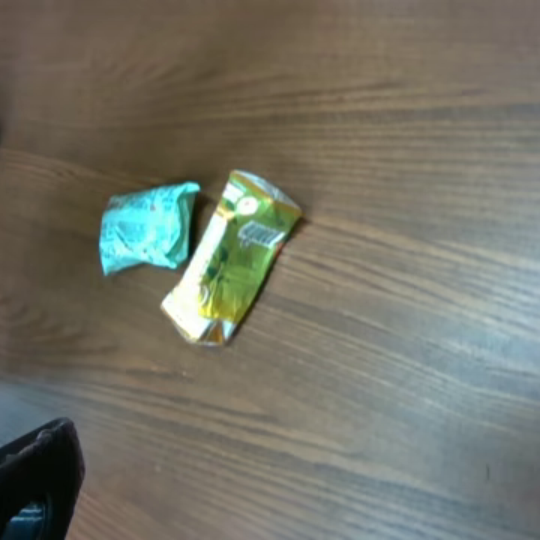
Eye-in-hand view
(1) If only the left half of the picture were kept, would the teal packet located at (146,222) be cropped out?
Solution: no
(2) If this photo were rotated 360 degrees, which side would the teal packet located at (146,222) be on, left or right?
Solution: left
